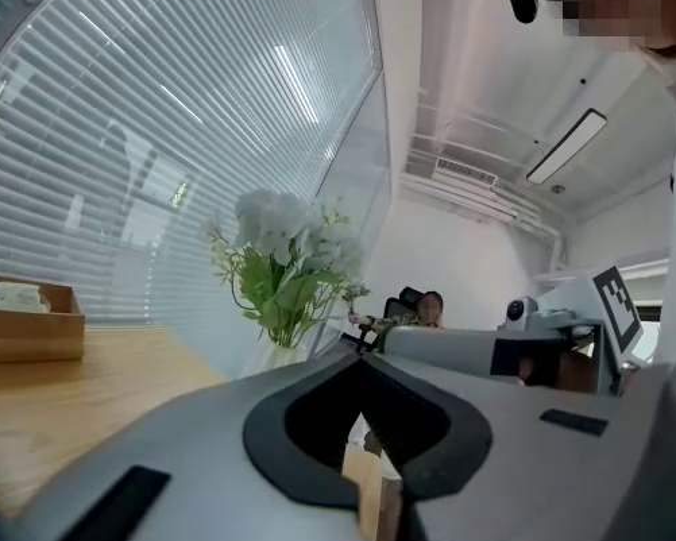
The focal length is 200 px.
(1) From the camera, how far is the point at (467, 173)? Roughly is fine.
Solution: 2.38 meters
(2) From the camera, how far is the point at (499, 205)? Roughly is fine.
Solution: 2.41 meters
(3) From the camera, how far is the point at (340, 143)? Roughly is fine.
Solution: 0.99 meters
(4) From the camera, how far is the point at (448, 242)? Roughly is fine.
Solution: 3.04 meters
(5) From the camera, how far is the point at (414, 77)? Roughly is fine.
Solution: 1.59 meters
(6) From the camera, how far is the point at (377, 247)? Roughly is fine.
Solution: 3.27 meters
